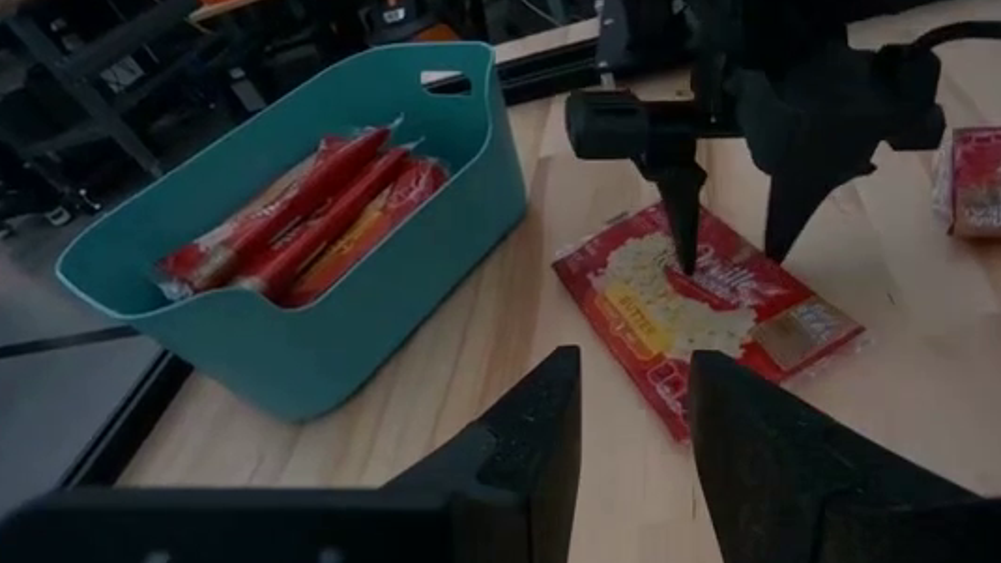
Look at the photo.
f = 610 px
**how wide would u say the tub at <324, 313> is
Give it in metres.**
About 0.239 m.

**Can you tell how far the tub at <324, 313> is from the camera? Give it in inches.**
About 13.1 in.

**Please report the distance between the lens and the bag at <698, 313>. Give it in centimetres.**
About 33.5 cm.

